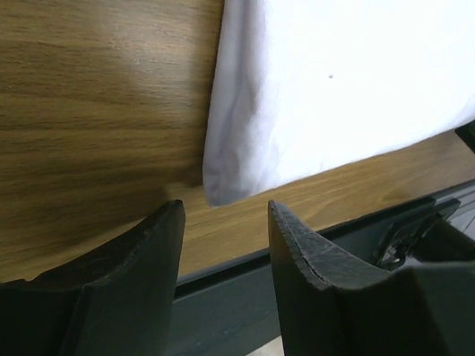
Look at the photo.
Query: how far left or right do the fingers have to go to be in line with the white cloth at column 358, row 53
Round it.
Result: 6 centimeters right.
Query: how far forward along the approach axis is the white cloth at column 358, row 53 relative to the finger tips
Round it.
Result: 5 centimeters.
